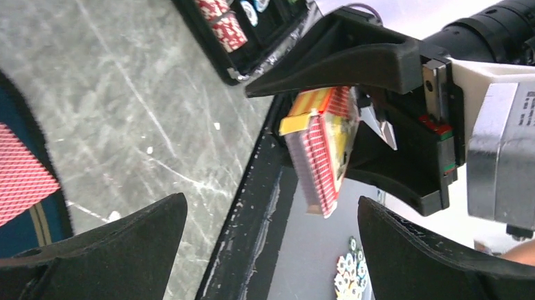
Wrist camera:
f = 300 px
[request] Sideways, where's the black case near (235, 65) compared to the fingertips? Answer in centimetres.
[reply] left 6.3 cm
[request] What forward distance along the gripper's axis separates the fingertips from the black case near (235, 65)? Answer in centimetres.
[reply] 29.2 cm
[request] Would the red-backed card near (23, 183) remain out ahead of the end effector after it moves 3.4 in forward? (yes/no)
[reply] no
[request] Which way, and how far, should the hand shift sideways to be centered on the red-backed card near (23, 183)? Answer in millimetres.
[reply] left 194 mm
